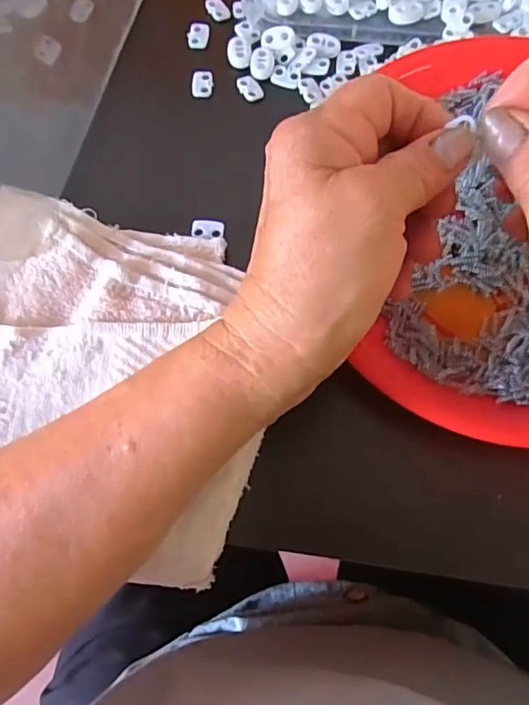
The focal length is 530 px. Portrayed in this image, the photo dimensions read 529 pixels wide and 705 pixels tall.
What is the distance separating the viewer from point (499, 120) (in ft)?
0.652

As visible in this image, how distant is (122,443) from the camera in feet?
0.639

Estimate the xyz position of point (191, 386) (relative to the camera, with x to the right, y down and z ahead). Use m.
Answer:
(-0.026, 0.012, 0.194)

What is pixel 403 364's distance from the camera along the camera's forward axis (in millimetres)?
270

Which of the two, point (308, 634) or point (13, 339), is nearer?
point (13, 339)

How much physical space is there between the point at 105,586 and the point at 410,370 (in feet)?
0.557

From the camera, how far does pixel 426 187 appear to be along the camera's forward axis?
20.0cm

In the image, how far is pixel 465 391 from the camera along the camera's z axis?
0.874 feet

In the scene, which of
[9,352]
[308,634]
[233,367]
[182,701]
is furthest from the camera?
[308,634]

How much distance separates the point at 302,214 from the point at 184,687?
22.2 centimetres

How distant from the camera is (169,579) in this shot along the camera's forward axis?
0.822 ft

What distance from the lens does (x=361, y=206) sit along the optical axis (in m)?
0.174

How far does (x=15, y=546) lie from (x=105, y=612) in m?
0.256

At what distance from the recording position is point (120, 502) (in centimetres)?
19.9

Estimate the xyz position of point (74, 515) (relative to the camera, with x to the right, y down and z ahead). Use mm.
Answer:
(-70, 60, 197)

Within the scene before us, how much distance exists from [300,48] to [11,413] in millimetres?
284

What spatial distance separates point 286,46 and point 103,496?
11.73 inches

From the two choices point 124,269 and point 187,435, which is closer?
point 187,435

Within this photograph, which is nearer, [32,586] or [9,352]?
[32,586]

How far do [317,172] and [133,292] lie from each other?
5.25 inches

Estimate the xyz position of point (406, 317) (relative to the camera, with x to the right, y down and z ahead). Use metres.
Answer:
(0.076, -0.019, 0.285)

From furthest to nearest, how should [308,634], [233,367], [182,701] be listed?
[308,634] > [182,701] > [233,367]

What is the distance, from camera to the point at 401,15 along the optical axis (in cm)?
34.1
